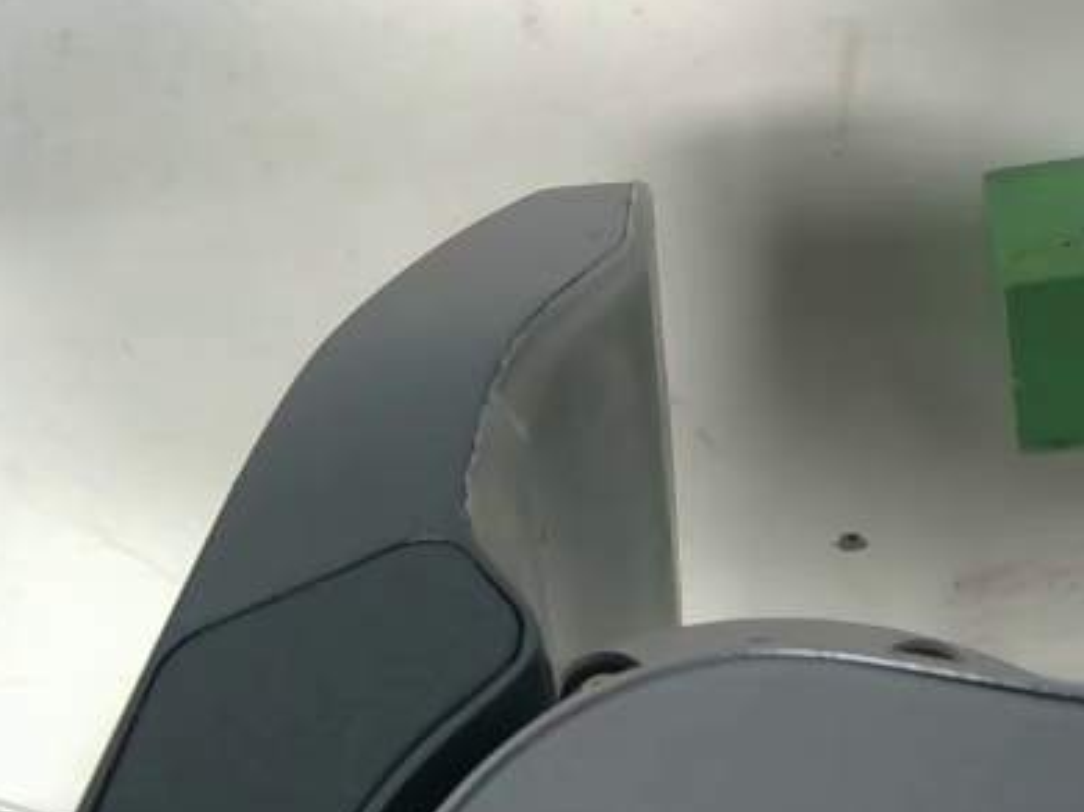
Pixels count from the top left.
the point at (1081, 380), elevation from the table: 0.039m
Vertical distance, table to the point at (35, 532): 0.000m
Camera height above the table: 0.197m
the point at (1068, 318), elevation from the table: 0.039m
